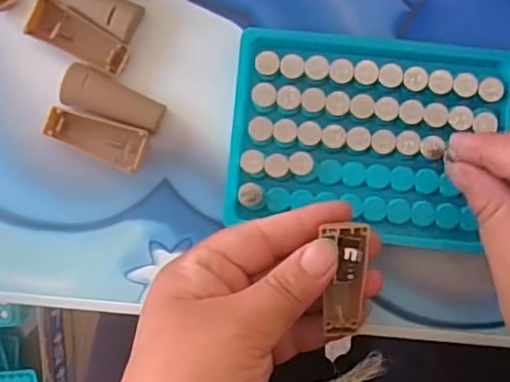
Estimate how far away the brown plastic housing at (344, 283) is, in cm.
26.0
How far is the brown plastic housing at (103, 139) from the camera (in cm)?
29.1
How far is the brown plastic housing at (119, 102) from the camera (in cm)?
28.9
